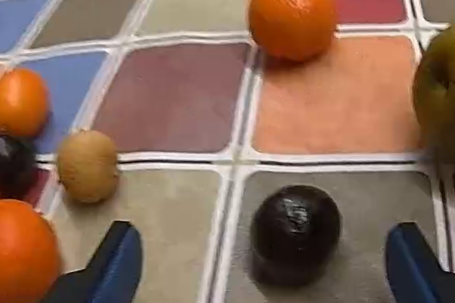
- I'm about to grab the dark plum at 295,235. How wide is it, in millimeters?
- Around 27 millimeters.
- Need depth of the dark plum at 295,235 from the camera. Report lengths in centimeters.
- Around 12.8 centimeters.
